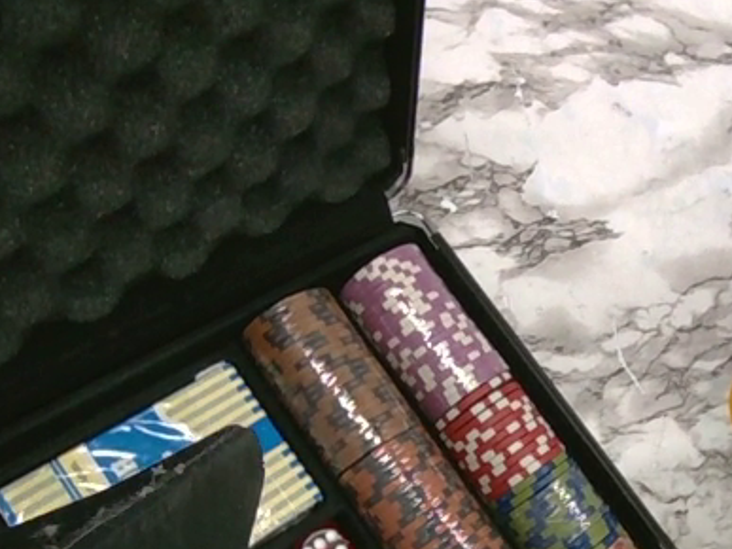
### Depth to the surface at (163, 512), please. Roughly is fine. Tell me briefly.
The camera is 11 centimetres from the surface at (163, 512).

### Depth to the surface at (180, 495), please. Roughly is fine. Tell me briefly.
The camera is 12 centimetres from the surface at (180, 495).

### Depth to the surface at (320, 371), please. Roughly is fine. Tell me briefly.
The camera is 32 centimetres from the surface at (320, 371).

### Depth to the surface at (207, 91), please. Roughly is fine. Tell me briefly.
The camera is 28 centimetres from the surface at (207, 91).

